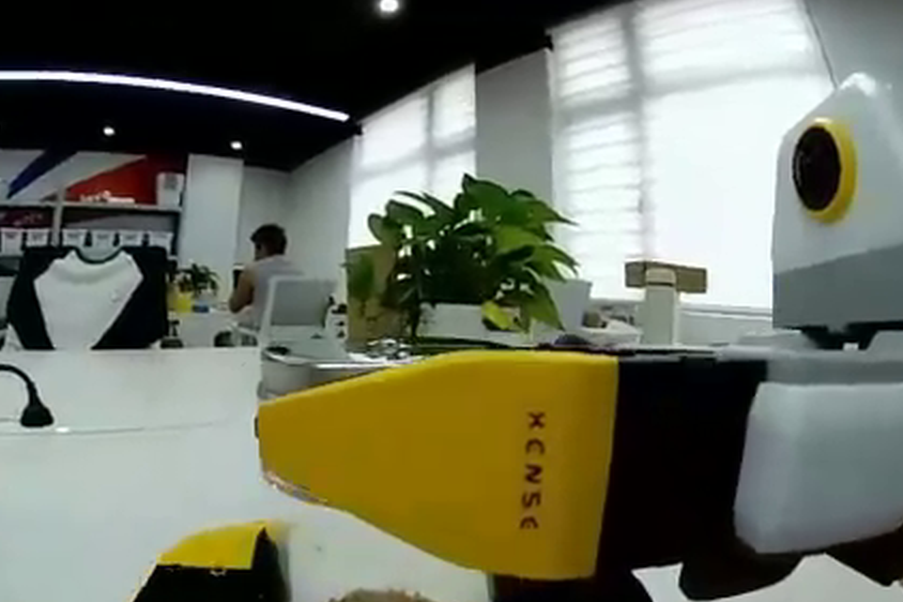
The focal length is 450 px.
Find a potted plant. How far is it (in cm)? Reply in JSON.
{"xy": [476, 260], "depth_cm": 72.2}
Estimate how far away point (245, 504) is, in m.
0.262
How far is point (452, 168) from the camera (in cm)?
308.0
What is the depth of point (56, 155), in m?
3.730
